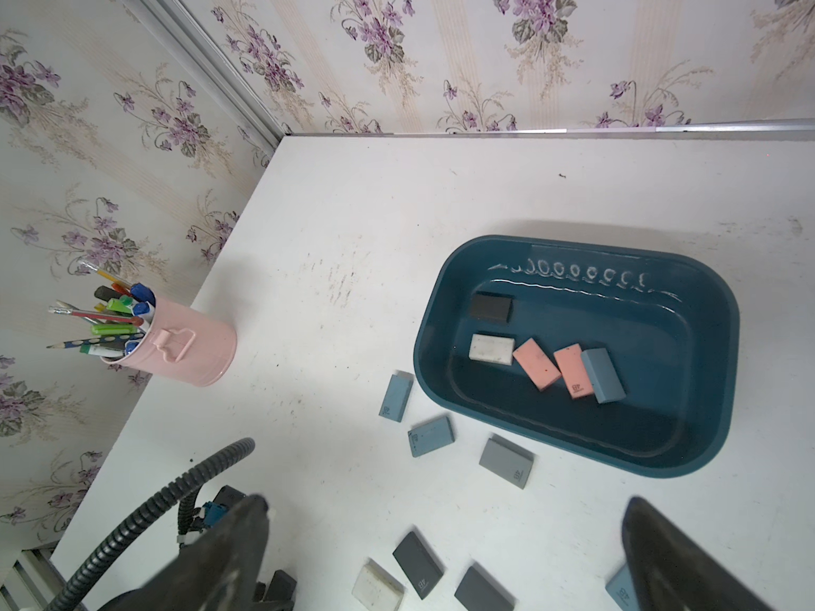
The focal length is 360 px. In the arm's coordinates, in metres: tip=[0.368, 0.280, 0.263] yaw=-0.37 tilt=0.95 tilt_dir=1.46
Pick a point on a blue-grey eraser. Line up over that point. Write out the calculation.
Blue-grey eraser: at (608, 388)
Going straight down, the gripper lands at: (537, 504)
Error right in the picture ≈ 0.072 m
Error up in the picture ≈ 0.086 m
Picture right, in the arm's axes = (cos(yaw), sin(yaw)) = (cos(-0.37), sin(-0.37)) = (0.932, -0.362)
Picture up, in the arm's axes = (-sin(yaw), cos(yaw)) = (0.362, 0.932)
Move = error right * picture right + error up * picture up = 0.072 * (0.932, -0.362) + 0.086 * (0.362, 0.932) = (0.098, 0.054) m
Goal = tip + move = (0.368, 0.280) + (0.098, 0.054) = (0.466, 0.334) m
Length of the move = sqrt(0.098^2 + 0.054^2) = 0.112 m
Already lined up (within 0.02 m)? 0.112 >= 0.02, so no
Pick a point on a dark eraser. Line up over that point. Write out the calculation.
Dark eraser: at (488, 307)
Going straight down, the gripper lands at: (537, 504)
Error right in the picture ≈ -0.030 m
Error up in the picture ≈ 0.178 m
Picture right, in the arm's axes = (cos(yaw), sin(yaw)) = (cos(-0.37), sin(-0.37)) = (0.932, -0.362)
Picture up, in the arm's axes = (-sin(yaw), cos(yaw)) = (0.362, 0.932)
Move = error right * picture right + error up * picture up = -0.030 * (0.932, -0.362) + 0.178 * (0.362, 0.932) = (0.036, 0.177) m
Goal = tip + move = (0.368, 0.280) + (0.036, 0.177) = (0.404, 0.457) m
Length of the move = sqrt(0.036^2 + 0.177^2) = 0.181 m
Already lined up (within 0.02 m)? 0.181 >= 0.02, so no
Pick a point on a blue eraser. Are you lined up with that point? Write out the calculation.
Blue eraser: at (432, 436)
Going straight down, the gripper lands at: (537, 504)
Error right in the picture ≈ -0.095 m
Error up in the picture ≈ 0.055 m
Picture right, in the arm's axes = (cos(yaw), sin(yaw)) = (cos(-0.37), sin(-0.37)) = (0.932, -0.362)
Picture up, in the arm's axes = (-sin(yaw), cos(yaw)) = (0.362, 0.932)
Move = error right * picture right + error up * picture up = -0.095 * (0.932, -0.362) + 0.055 * (0.362, 0.932) = (-0.069, 0.086) m
Goal = tip + move = (0.368, 0.280) + (-0.069, 0.086) = (0.299, 0.366) m
Length of the move = sqrt((-0.069)^2 + 0.086^2) = 0.110 m
Lined up (within 0.02 m)? 0.110 >= 0.02, so no
